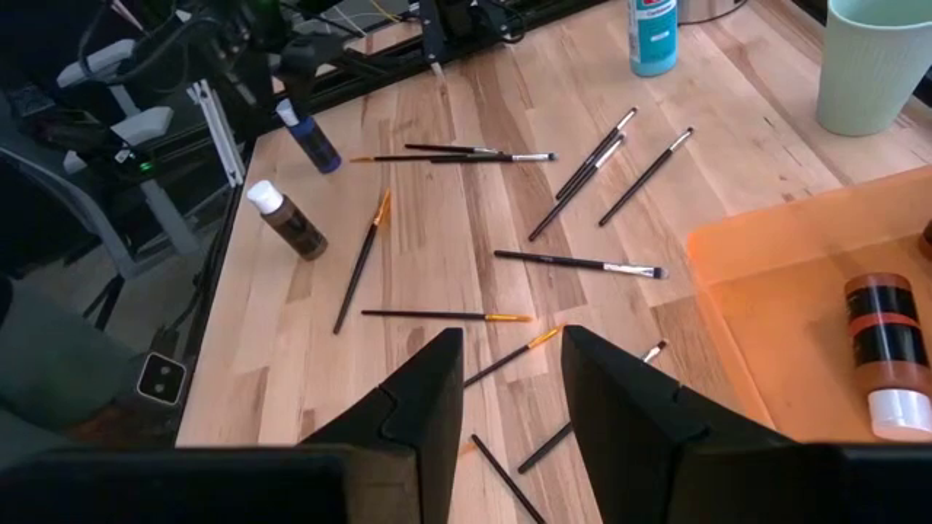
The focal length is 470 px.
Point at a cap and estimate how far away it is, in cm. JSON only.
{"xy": [900, 406], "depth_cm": 25.6}
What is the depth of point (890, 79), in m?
0.35
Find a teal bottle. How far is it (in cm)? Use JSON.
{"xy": [661, 28], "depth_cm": 48.5}
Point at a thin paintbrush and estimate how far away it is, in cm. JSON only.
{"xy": [383, 204], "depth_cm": 53.5}
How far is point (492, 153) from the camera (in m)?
0.53
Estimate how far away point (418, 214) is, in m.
0.51
